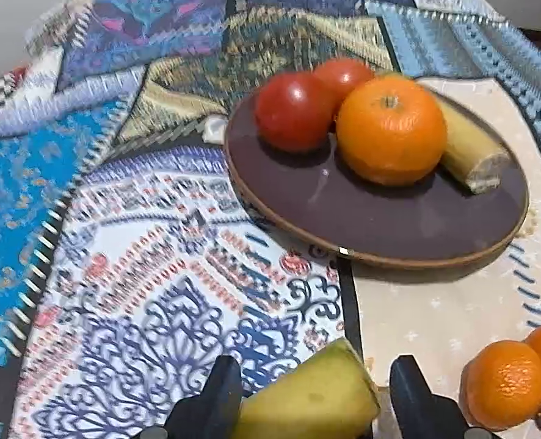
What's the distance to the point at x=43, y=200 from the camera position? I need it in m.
Roughly 0.237 metres from the viewpoint.

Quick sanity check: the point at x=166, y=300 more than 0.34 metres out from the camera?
nope

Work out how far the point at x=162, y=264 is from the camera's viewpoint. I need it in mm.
Estimated at 185 millimetres.

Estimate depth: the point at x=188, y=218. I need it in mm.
Maybe 205 millimetres.

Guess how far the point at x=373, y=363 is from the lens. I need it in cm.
14.6 centimetres.

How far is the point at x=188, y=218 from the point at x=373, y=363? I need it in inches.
Around 4.8 inches.

